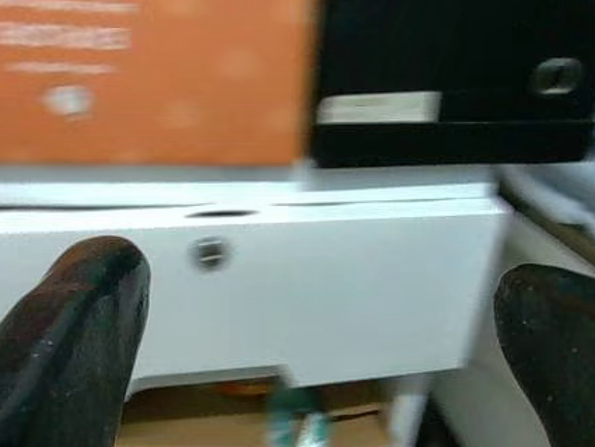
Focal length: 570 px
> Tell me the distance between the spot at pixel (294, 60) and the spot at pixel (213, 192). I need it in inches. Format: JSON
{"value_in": 3.9}
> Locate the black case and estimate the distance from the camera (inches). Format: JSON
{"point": [471, 42], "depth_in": 13.6}
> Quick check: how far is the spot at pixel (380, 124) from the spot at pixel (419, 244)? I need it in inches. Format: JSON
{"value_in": 3.7}
